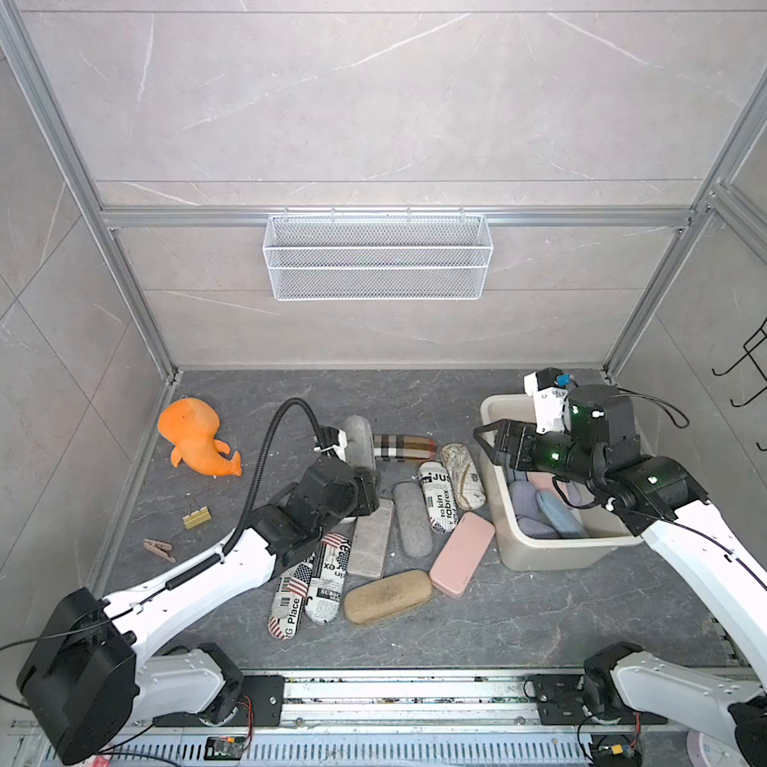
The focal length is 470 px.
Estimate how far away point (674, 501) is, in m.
0.485
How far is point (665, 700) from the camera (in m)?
0.563
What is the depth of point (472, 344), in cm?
121.8
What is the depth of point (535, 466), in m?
0.646
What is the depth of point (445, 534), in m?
0.920
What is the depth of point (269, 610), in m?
0.833
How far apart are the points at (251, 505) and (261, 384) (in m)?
0.663
